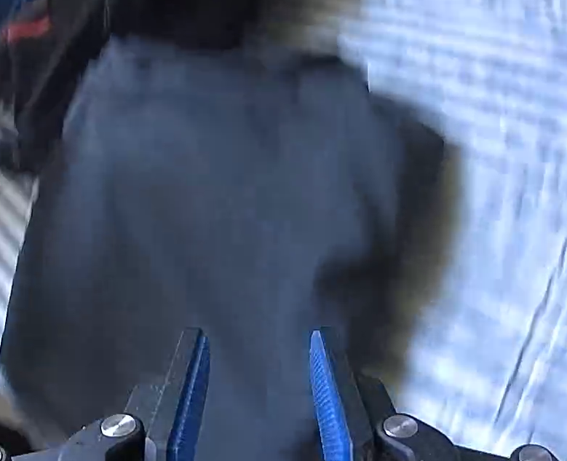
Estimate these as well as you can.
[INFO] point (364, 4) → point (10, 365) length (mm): 410
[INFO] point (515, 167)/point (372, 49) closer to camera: point (515, 167)
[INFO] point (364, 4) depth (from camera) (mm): 358
